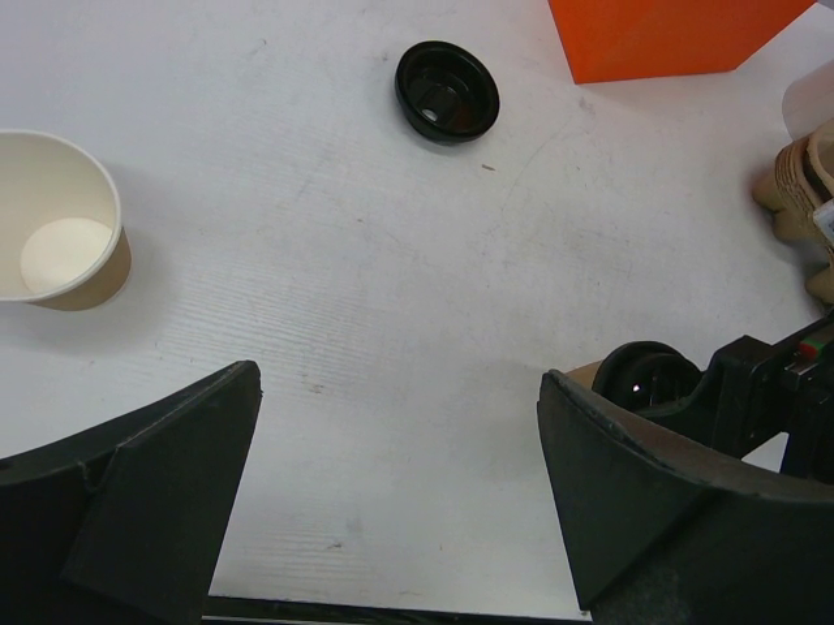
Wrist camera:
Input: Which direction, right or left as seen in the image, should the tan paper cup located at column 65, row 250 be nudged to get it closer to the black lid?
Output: Right
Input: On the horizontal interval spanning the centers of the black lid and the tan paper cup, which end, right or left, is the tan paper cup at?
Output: Left
